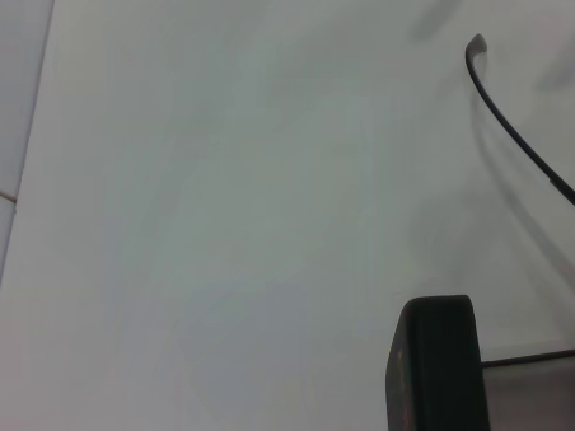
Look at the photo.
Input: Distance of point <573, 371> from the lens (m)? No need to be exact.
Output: 0.26 m
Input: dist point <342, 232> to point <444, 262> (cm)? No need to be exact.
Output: 5 cm
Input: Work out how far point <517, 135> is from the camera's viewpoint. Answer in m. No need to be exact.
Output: 0.31 m
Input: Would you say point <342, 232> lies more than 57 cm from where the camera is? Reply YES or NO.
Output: NO
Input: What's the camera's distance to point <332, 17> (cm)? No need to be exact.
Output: 40 cm
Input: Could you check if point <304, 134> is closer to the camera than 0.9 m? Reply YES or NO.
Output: YES
